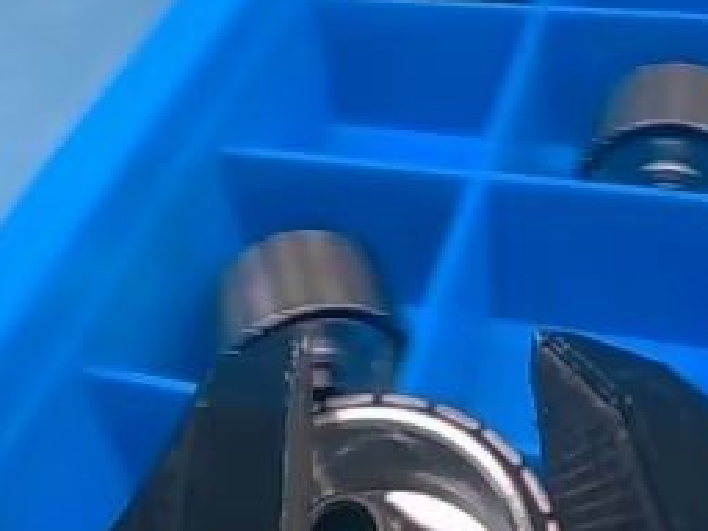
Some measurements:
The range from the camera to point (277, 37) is 8.9 inches.
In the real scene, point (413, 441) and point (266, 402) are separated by 1.5 inches, point to point.
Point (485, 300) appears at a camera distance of 7.8 inches.
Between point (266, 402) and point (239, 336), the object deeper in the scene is point (239, 336).
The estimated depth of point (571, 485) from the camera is 3.5 inches.
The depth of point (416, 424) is 4.6 inches.
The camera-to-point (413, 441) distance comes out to 4.6 inches.
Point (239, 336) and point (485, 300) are 1.8 inches apart.
